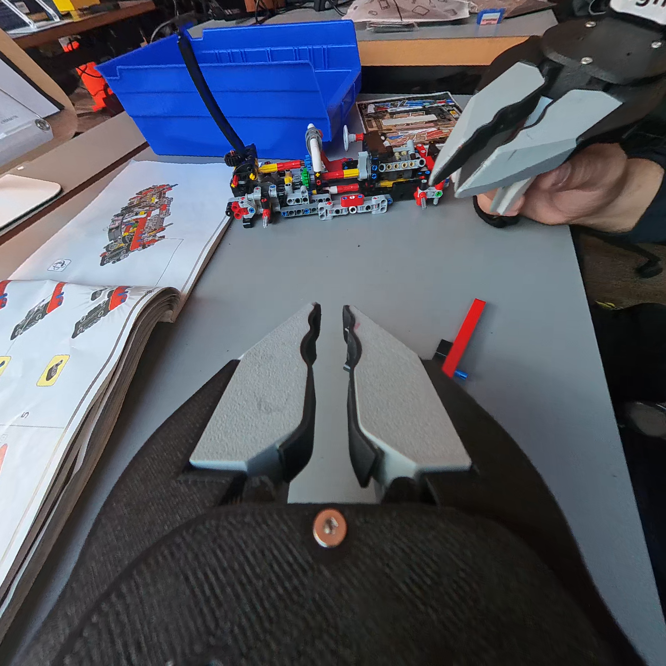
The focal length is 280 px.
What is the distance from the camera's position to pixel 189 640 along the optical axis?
3.8 cm

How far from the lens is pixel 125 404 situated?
191 millimetres

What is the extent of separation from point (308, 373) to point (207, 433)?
3.4cm

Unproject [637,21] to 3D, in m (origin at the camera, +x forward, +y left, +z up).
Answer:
(0.167, -0.182, 0.187)

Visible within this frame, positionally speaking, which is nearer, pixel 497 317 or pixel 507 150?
pixel 507 150

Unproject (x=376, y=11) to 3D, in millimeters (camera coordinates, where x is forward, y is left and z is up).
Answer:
(493, -77, 568)

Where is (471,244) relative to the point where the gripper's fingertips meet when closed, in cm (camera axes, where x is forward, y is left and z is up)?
(10.8, -12.9, 6.8)

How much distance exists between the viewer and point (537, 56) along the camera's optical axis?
17.5 centimetres

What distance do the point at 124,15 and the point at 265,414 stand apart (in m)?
2.330

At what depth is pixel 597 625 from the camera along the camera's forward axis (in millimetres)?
42

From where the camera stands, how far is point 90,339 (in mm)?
190

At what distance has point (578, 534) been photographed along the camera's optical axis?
13.5 centimetres

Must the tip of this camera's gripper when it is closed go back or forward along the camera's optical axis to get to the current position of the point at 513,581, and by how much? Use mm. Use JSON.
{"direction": "back", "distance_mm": 109}

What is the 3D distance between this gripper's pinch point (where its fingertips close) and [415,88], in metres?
0.584

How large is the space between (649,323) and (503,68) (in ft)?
0.986

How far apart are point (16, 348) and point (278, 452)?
0.250m

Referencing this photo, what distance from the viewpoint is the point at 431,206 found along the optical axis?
300mm

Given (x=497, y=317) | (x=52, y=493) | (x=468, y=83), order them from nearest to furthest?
(x=52, y=493) → (x=497, y=317) → (x=468, y=83)

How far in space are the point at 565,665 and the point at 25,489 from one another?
22.0 centimetres

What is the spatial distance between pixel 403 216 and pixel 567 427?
22.8 centimetres

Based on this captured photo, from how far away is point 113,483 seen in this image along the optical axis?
0.163 metres

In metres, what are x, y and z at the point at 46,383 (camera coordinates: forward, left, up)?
(0.177, 0.182, -0.032)

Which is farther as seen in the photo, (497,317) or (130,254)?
(130,254)

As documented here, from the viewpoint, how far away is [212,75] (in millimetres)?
317

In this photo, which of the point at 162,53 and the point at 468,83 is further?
the point at 468,83

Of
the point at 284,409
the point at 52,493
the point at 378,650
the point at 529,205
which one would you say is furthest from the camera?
the point at 529,205

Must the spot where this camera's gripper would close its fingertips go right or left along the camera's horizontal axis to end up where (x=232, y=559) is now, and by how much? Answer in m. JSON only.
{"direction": "left", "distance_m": 0.016}
